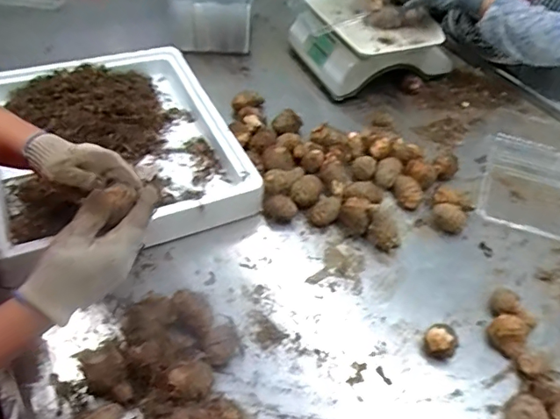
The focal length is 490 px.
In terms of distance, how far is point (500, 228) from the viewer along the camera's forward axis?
2.588ft

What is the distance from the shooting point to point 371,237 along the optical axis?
752 mm

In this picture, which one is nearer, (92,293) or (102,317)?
(92,293)

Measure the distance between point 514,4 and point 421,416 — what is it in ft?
2.524

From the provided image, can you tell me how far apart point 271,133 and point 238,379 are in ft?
1.423

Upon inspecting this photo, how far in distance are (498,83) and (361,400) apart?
781mm

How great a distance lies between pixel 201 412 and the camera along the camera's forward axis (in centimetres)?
50.7

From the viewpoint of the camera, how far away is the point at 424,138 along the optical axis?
921mm

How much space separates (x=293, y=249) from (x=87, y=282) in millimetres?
330

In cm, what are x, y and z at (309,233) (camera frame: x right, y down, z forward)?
(4.5, 3.7, 75.2)

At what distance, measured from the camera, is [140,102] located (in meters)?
0.871

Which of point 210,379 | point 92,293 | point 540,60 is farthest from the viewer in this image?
point 540,60

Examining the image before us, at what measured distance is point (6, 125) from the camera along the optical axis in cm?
61.5

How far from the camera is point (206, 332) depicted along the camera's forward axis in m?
0.601

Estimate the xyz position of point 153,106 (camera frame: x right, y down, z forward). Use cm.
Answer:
(-22.9, -18.6, 88.3)

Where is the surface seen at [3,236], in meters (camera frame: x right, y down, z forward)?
(-0.348, 0.034, 0.613)

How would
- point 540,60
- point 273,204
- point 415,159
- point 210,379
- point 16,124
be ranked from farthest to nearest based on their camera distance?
point 540,60 → point 415,159 → point 273,204 → point 16,124 → point 210,379

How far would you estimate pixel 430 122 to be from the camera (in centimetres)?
96.6

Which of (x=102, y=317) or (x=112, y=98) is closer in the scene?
(x=102, y=317)

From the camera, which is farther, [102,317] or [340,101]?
[340,101]

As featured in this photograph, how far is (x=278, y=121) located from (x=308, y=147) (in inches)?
3.72

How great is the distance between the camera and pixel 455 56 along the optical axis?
1128 millimetres

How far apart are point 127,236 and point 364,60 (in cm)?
62.5
